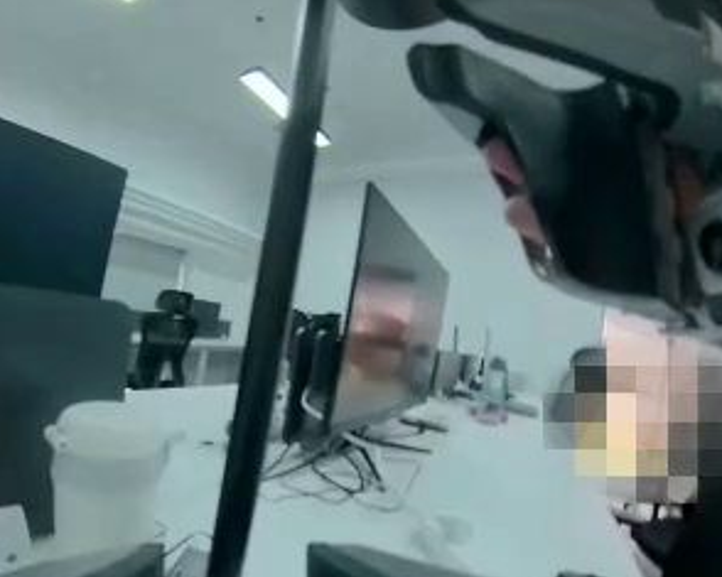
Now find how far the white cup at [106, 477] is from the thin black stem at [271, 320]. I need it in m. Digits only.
0.18
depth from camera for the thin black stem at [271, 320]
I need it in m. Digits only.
0.10
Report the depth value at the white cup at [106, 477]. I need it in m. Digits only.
0.17
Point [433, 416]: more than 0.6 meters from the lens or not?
Yes
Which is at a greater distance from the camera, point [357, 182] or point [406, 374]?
point [357, 182]
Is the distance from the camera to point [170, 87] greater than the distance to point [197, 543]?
Yes
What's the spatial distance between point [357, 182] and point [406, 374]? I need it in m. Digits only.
4.04
